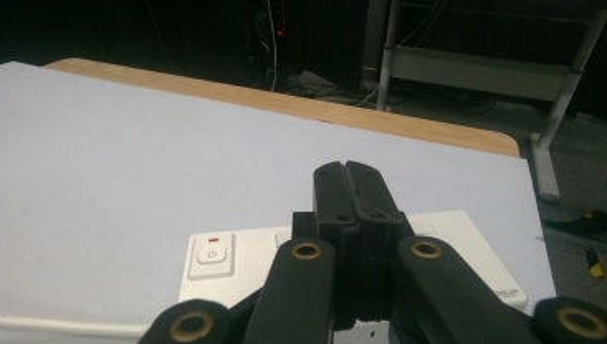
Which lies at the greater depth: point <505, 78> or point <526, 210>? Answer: Of point <505, 78> and point <526, 210>, the one with the larger depth is point <505, 78>.
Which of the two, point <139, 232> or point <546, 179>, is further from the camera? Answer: Of point <139, 232> and point <546, 179>, the one farther from the camera is point <546, 179>.
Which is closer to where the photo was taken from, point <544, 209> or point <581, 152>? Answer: Of point <544, 209> and point <581, 152>, nearest the camera position is point <544, 209>.
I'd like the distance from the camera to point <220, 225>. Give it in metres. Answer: Point <220, 225> has a depth from the camera of 0.30 metres.
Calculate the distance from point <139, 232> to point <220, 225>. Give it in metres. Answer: The distance separating point <139, 232> and point <220, 225> is roughly 0.07 metres.
